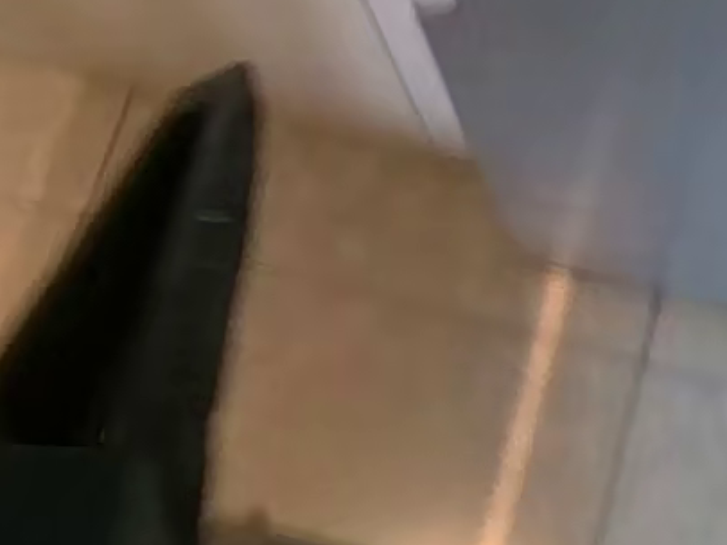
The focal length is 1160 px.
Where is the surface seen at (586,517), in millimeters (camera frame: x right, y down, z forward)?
(208, 222, 1108)

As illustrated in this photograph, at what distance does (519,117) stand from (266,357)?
1.715 ft

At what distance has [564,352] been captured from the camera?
3.749 ft

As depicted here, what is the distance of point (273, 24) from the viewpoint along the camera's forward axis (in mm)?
974

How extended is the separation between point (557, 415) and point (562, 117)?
458mm

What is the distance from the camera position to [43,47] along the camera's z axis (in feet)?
4.150

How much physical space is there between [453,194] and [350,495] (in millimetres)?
311

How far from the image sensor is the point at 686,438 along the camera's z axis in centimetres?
109.9

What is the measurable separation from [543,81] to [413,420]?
1.759 feet

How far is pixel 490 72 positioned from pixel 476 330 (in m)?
0.495

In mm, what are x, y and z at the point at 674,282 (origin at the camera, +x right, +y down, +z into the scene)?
(291, 7, 1088)

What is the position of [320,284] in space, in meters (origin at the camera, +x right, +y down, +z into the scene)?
(-0.041, 0.008, 1.215)

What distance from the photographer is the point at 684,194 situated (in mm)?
820

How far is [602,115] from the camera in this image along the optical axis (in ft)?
2.366

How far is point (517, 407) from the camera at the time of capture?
114.2cm

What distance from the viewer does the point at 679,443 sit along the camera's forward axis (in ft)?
3.608

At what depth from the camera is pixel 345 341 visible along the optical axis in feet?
3.926
